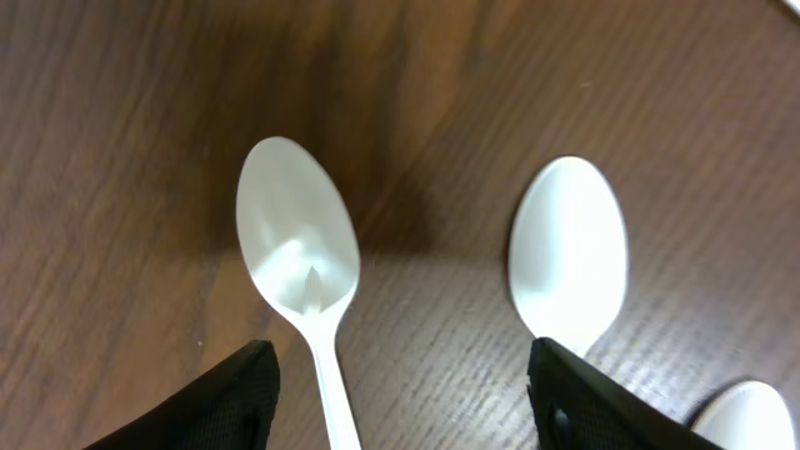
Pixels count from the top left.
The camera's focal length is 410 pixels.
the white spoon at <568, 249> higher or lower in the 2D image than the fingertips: higher
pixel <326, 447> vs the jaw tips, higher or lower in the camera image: lower
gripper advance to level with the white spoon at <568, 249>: 0.047 meters
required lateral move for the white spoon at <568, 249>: right
